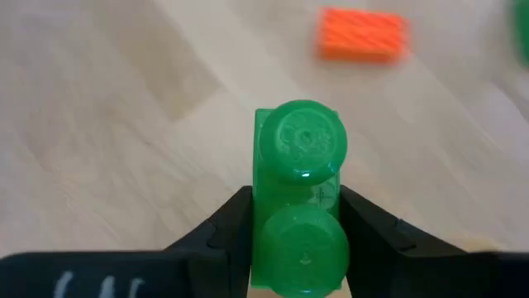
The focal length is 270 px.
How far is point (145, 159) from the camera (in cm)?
18.9
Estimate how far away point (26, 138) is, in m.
0.190
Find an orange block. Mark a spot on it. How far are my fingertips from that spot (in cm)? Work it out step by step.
Where the fingertips would meet: pixel (292, 196), depth ~ 10.9 cm
Orange block: pixel (360, 36), depth ~ 18.9 cm
Forward = object depth - fingertip depth = 18.9 - 10.9 = 8.0 cm
Right of the fingertips ~ 5.7 cm
Down from the fingertips ~ -10.0 cm
Total distance = sqrt(forward**2 + right**2 + down**2) = sqrt(8.0**2 + 5.7**2 + (-10.0)**2) = 14.0 cm
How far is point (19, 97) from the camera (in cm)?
19.6
